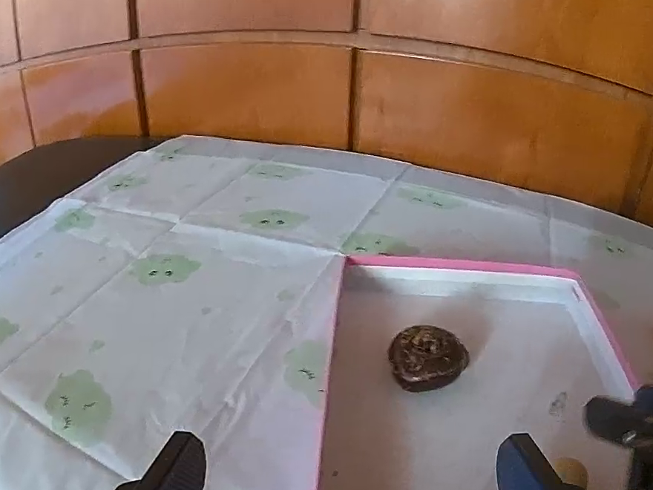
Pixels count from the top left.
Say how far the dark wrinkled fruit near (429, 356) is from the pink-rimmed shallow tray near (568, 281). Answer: About 153 millimeters
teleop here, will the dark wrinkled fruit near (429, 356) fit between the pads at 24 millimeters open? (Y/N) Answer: N
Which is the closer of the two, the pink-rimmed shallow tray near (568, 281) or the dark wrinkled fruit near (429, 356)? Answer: The dark wrinkled fruit
